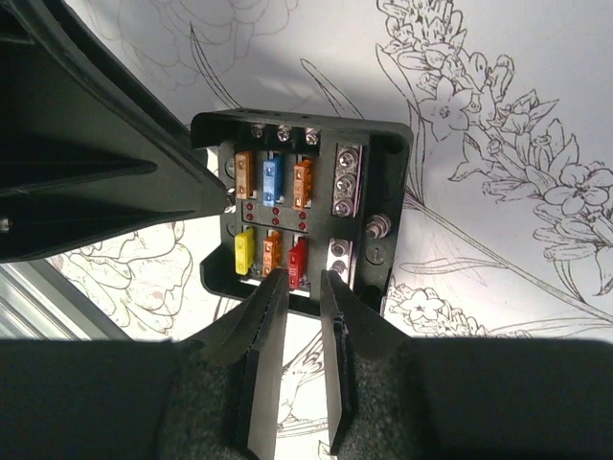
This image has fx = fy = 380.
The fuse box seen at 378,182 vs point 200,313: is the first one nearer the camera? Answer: yes
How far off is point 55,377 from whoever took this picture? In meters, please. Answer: 0.032 m
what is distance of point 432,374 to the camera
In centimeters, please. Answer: 3.3 cm
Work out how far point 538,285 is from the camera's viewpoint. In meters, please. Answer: 0.167 m
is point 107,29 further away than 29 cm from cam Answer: no
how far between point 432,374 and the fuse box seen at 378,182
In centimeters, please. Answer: 12.4 cm
